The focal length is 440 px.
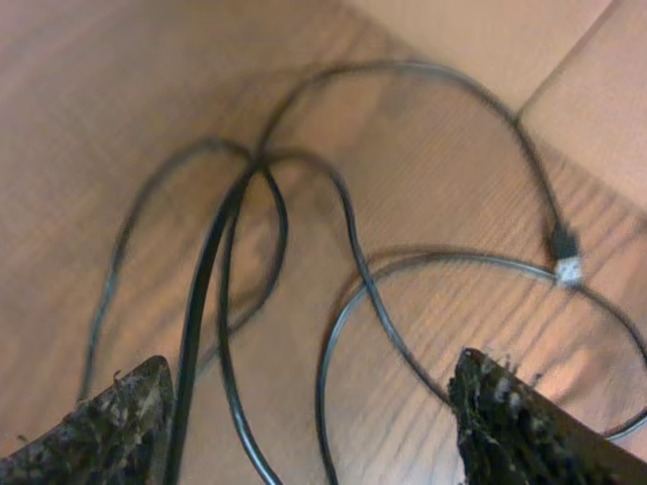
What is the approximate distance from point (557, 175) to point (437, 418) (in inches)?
6.65

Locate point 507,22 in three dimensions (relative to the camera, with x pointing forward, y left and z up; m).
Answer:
(0.238, -0.099, 0.119)

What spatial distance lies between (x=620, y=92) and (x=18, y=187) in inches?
14.31

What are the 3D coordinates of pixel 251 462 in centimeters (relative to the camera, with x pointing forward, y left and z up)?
(24.5, 4.1, -12.4)

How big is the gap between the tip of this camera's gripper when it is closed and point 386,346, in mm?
172

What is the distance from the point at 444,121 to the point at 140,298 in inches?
8.91

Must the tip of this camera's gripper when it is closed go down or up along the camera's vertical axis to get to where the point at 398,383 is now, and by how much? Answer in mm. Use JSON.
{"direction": "down", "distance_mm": 47}

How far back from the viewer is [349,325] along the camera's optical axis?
26.2 cm

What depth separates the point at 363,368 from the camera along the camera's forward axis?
0.257 m

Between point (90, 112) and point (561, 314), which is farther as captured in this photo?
point (90, 112)

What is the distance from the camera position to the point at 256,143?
11.44 inches

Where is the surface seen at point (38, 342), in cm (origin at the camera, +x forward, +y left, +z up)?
(26.0, 17.6, -6.2)

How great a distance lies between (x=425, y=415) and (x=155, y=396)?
200 millimetres

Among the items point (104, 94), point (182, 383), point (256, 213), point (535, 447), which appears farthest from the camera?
point (104, 94)

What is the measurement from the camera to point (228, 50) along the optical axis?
1.009 ft

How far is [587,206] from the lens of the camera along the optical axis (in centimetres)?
28.0

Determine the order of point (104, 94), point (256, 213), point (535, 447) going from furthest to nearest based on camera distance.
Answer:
point (104, 94), point (256, 213), point (535, 447)

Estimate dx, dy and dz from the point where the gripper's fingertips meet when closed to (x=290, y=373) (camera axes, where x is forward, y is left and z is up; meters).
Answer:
(0.161, 0.015, -0.043)

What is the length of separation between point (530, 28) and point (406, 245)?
0.134m

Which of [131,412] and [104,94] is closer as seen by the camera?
[131,412]

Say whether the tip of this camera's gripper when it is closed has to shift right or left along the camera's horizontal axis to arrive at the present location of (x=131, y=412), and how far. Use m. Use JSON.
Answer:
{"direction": "left", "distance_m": 0.029}

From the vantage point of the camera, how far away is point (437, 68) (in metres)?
0.302

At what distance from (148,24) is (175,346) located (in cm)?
23.3

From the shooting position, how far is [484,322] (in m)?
0.263

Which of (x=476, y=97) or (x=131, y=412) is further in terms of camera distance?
(x=476, y=97)

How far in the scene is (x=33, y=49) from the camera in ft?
1.015

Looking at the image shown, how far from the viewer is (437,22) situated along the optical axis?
10.74 inches
